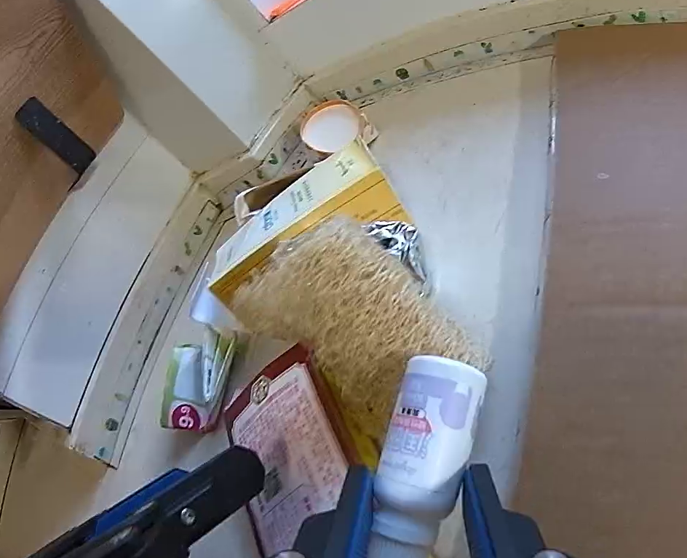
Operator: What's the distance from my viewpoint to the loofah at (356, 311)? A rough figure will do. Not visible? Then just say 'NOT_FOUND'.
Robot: Around 0.13 m.
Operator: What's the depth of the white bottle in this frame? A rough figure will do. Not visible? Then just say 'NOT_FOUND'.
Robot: Around 0.11 m.
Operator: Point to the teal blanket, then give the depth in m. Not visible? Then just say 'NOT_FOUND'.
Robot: NOT_FOUND
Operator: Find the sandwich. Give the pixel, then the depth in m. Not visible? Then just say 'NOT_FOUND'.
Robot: NOT_FOUND
